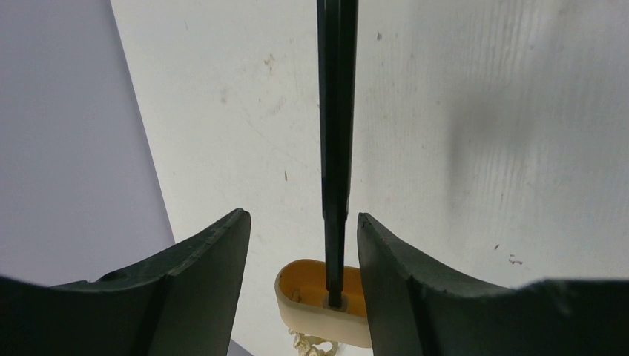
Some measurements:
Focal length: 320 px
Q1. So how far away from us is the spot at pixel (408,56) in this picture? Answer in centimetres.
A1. 24.0 cm

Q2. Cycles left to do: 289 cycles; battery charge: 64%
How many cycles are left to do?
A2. 289 cycles

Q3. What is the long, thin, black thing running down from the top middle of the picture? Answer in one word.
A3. Shaft

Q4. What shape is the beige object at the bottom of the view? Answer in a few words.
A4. Oblong with rounded corners

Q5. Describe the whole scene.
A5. Two dark gripper fingers reach in from the lower left and lower right over a pale, marked surface. Between them, a long black shaft runs down from the top of the view to a beige, rounded object with an orange-brown inside. A plain bluish-grey area fills the left side.

